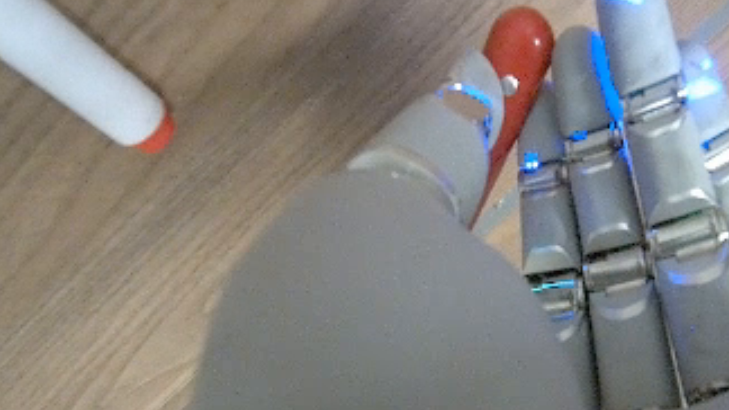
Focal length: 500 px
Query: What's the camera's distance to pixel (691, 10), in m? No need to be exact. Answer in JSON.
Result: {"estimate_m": 0.25}
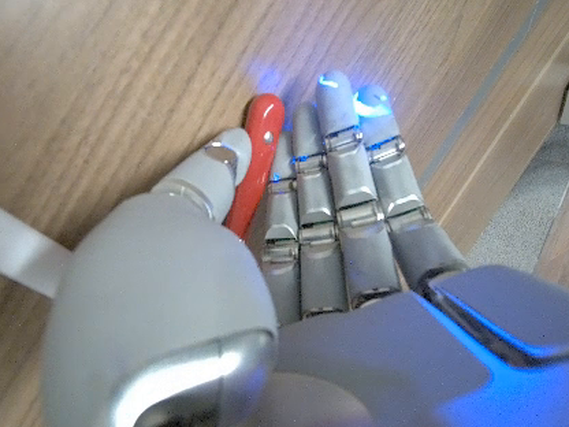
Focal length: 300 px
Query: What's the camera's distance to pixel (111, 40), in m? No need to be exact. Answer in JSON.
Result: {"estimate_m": 0.08}
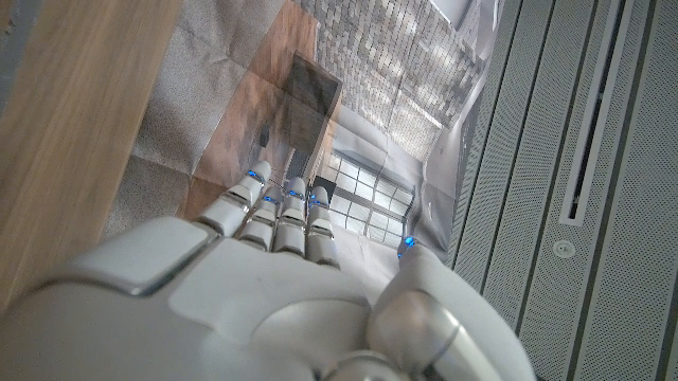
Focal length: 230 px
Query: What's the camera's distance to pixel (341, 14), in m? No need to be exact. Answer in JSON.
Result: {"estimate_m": 0.54}
